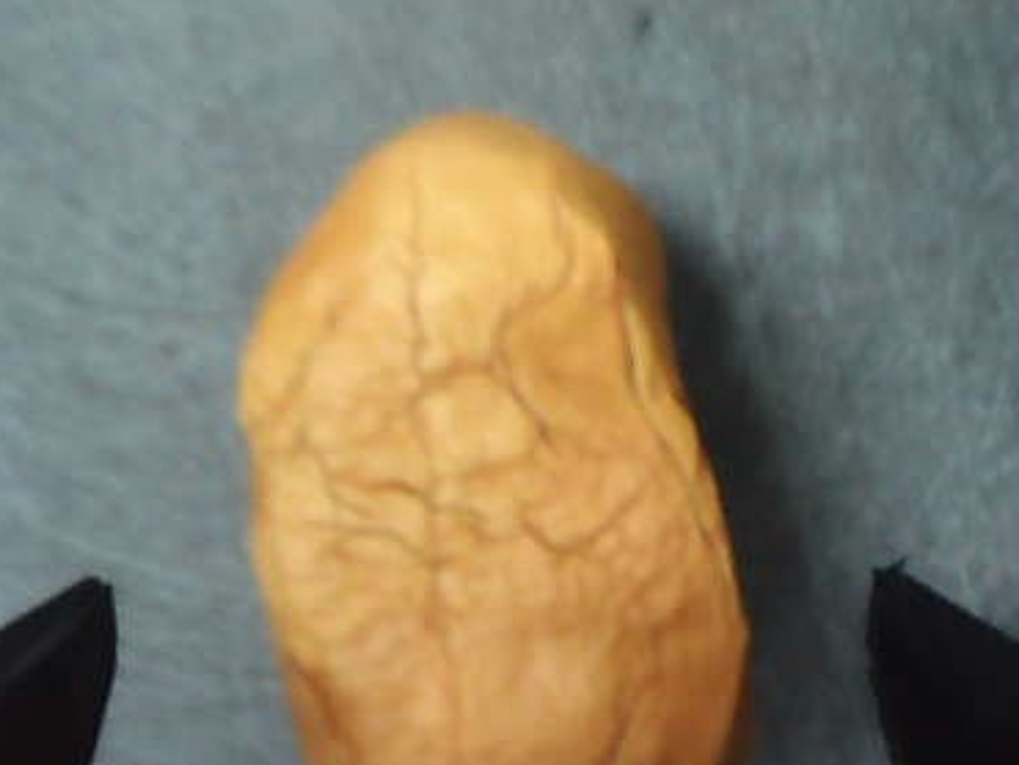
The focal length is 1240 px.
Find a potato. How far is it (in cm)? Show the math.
Position in the image: (483, 543)
Edge pixels: (264, 594), (717, 488)
Size in pixels = √((717 − 264)² + (594 − 488)²) = 465 px
Actual size ≈ 4.6 cm
Depth = focal length × actual size ÷ size in pixels = 1240 × 4.6 ÷ 465 = 12.3 cm
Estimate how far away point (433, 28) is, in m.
0.18
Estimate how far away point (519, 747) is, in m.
0.11
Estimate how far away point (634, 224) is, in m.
0.13
